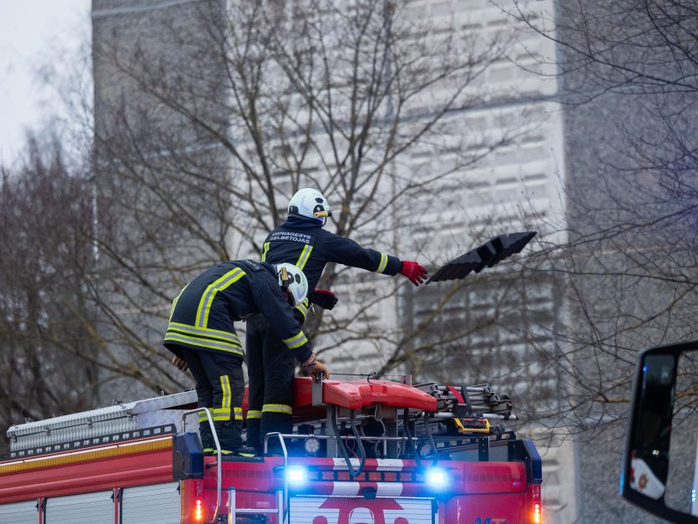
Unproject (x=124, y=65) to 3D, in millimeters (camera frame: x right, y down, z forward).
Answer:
(-3301, -2889, 33123)

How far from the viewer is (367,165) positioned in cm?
3246

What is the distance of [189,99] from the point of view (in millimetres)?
30870

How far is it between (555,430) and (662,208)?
12.8ft

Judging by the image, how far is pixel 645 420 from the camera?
8.17m

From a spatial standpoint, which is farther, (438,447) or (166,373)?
(166,373)

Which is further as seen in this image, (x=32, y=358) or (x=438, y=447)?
(x=32, y=358)

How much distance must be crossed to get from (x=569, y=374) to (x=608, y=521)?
9108mm

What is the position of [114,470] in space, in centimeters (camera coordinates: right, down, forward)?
(-146, 130, 1404)

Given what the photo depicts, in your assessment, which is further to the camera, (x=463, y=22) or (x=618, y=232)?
(x=463, y=22)

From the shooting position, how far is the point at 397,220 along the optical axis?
99.3 ft

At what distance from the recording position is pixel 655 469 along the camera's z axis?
321 inches

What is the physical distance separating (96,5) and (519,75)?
8.77 m

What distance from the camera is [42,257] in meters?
32.1

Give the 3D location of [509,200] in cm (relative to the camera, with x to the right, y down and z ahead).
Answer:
(220, -83, 3079)

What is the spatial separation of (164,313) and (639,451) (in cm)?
2321

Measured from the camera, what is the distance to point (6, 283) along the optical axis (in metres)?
33.2

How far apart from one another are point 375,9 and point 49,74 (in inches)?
272

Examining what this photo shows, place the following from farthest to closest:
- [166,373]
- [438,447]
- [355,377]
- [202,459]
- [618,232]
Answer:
[355,377]
[166,373]
[618,232]
[438,447]
[202,459]

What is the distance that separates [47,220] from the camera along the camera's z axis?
3225 centimetres

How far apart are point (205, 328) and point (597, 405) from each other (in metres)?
10.3

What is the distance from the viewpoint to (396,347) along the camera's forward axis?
3082 centimetres

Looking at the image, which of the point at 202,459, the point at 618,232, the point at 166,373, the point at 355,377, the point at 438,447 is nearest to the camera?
the point at 202,459
